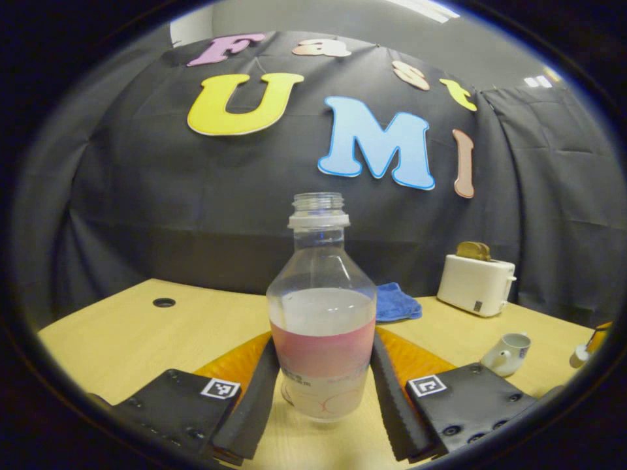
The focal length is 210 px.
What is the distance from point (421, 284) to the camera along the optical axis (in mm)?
612

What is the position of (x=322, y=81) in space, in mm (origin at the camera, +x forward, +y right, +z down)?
(532, 28, -602)

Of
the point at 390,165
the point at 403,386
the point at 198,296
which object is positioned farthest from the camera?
the point at 390,165

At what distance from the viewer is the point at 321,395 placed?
0.095 metres

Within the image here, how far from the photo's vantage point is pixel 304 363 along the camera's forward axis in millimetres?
92

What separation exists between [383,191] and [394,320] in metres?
0.397

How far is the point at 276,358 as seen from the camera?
0.363 ft

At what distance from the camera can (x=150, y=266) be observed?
1.660 ft

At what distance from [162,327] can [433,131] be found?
3.344 feet

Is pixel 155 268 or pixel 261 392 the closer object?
pixel 261 392

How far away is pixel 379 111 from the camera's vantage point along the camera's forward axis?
0.557 metres

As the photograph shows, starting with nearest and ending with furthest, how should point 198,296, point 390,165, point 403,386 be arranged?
point 403,386, point 198,296, point 390,165

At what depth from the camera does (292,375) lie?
0.100m

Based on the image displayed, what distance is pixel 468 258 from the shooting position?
0.507m

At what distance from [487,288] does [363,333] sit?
547mm

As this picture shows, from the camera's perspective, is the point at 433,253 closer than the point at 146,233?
No

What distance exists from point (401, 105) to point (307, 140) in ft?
1.349

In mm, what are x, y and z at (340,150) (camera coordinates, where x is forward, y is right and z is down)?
(540, 75, -270)

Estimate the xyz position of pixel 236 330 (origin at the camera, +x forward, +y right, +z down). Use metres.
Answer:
(0.342, -0.148, 0.207)

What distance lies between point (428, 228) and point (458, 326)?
357mm

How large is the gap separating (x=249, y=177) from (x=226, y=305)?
377 millimetres

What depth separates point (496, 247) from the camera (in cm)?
67.5
